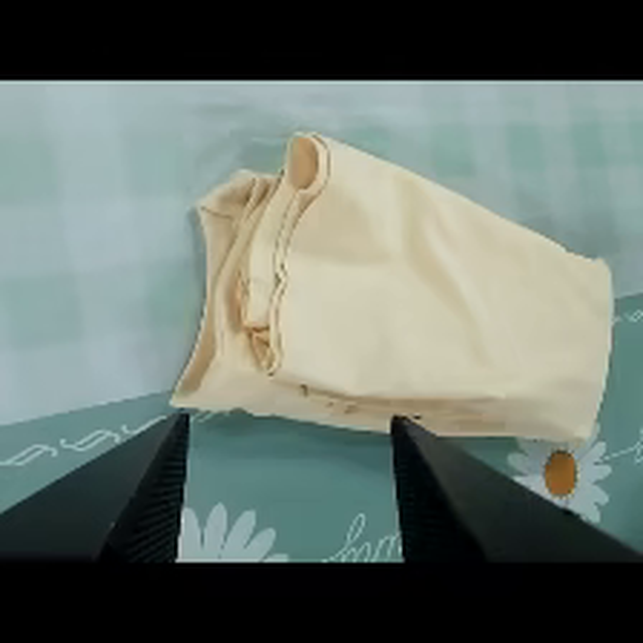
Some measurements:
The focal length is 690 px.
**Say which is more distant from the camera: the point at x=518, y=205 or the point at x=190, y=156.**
The point at x=518, y=205.

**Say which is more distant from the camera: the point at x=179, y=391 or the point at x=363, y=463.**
The point at x=363, y=463.

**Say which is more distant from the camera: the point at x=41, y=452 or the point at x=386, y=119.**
The point at x=386, y=119.

